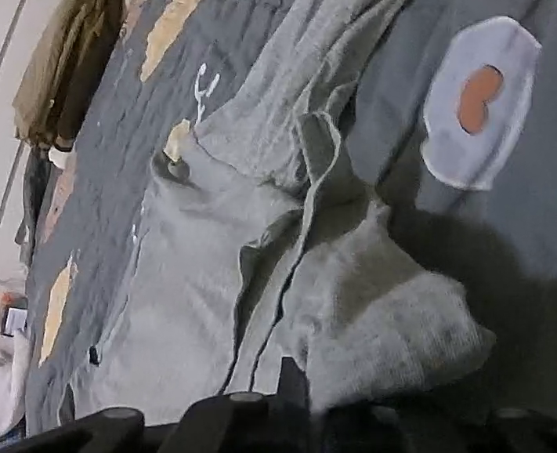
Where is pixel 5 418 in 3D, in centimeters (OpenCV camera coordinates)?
(-60.3, 41.7, 113.1)

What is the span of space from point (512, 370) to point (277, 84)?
0.764 ft

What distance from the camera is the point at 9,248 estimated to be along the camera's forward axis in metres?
1.915

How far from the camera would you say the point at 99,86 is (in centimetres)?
137.7

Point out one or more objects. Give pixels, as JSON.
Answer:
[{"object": "cloth puckered", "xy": [398, 324]}]

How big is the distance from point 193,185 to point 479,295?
0.977ft

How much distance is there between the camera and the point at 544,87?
173 millimetres

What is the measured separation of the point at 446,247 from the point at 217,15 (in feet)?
1.537

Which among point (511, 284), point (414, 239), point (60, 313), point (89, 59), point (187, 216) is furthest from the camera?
point (89, 59)

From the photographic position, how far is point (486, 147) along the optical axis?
0.194m

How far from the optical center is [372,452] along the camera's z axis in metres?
0.091

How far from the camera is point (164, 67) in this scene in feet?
2.516

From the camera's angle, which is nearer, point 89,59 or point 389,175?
point 389,175

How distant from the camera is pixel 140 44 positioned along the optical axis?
40.37 inches

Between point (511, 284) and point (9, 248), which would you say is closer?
point (511, 284)

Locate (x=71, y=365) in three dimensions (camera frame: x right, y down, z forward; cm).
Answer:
(-26.9, 17.8, 70.7)

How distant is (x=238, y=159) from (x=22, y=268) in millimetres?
1858

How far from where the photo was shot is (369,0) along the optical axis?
27.2 centimetres
